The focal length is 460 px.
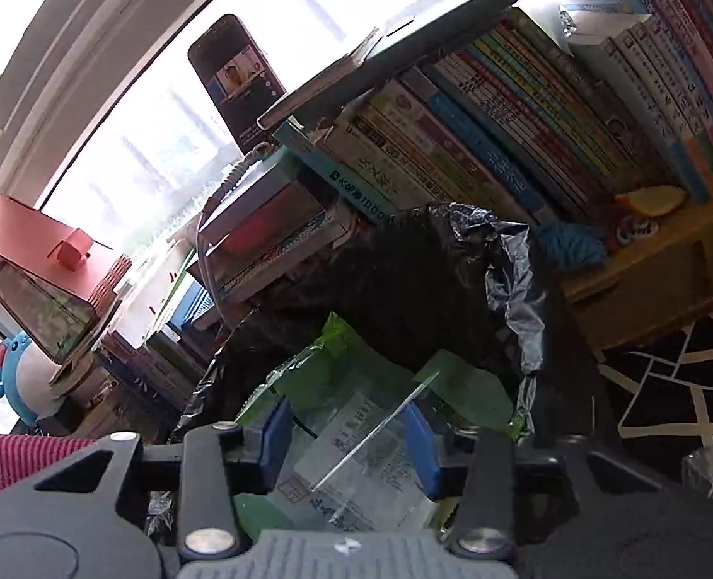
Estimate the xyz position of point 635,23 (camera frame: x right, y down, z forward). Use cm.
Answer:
(19.2, -18.3, 24.3)

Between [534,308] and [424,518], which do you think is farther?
[424,518]

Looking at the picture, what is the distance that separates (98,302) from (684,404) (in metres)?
0.61

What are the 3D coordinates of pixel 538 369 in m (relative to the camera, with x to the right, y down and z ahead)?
(0.058, 0.025, 0.139)

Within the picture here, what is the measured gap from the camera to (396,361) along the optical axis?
0.37 metres

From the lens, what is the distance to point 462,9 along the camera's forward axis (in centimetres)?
30.0

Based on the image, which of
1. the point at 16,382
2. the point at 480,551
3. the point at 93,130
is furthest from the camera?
the point at 16,382

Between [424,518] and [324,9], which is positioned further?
[324,9]

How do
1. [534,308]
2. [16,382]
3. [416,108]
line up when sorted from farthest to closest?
[16,382], [416,108], [534,308]

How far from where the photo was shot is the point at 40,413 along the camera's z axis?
0.58 metres

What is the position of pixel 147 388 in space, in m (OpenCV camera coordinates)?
(-0.231, 0.110, 0.478)

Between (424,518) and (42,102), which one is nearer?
(424,518)

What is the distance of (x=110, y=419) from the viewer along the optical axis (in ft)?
1.59

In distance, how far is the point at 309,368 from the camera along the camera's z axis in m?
0.35

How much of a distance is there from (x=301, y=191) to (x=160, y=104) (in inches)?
13.91

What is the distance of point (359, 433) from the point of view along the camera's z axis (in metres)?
0.35

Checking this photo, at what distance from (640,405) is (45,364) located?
74.2 centimetres

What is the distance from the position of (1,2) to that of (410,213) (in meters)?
0.63

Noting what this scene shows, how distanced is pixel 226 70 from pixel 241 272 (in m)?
0.22

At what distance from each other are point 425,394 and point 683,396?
0.21 meters

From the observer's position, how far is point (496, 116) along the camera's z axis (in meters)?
0.35

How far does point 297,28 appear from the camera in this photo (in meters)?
0.51

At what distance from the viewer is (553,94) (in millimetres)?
331
